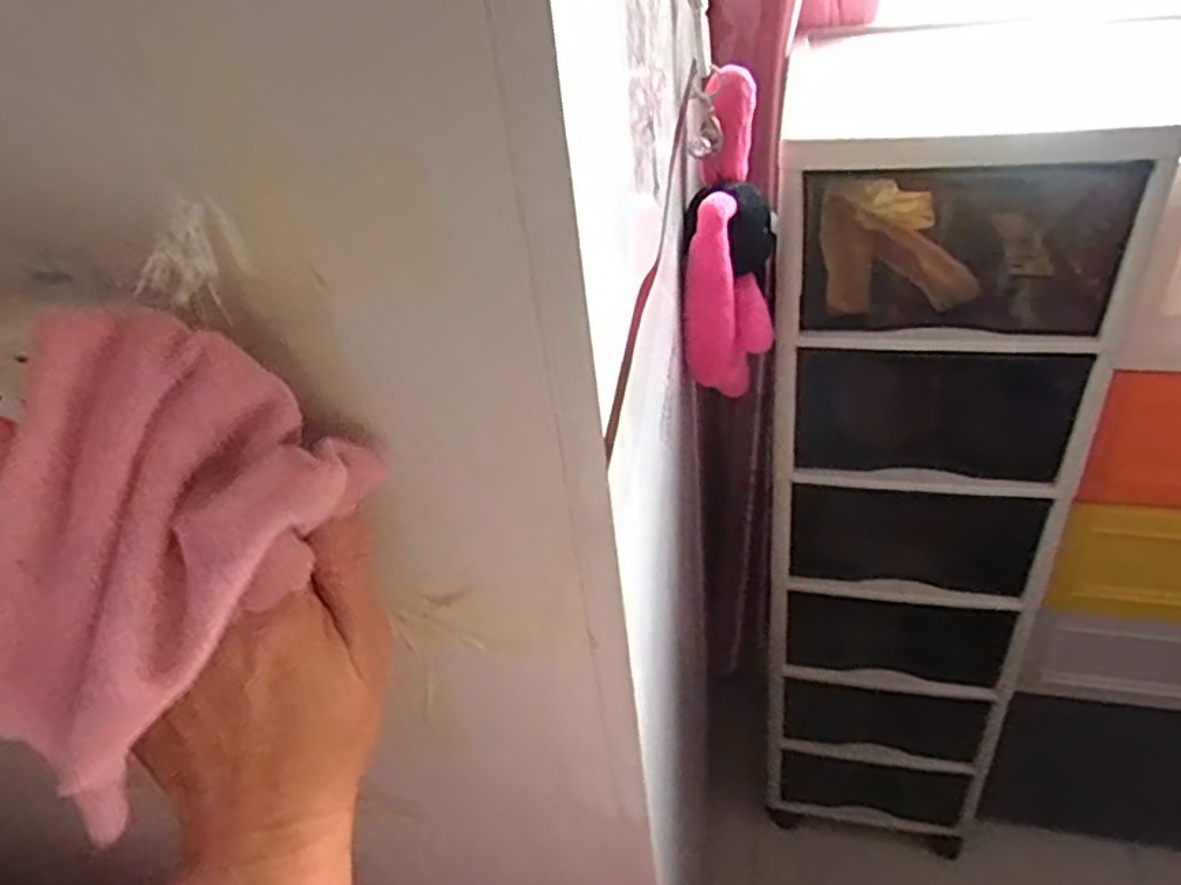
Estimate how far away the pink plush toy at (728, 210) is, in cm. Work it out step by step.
Opposite edges: (732, 63), (726, 397)
Physical span ≈ 23.9 cm
Span in pixels = √((732 - 726)² + (397 - 63)²) = 334 px
Focal length ≈ 790 px
Distance from the camera = focal length × physical span / span in pixels = 790 × 23.9 / 334 = 56.5 cm
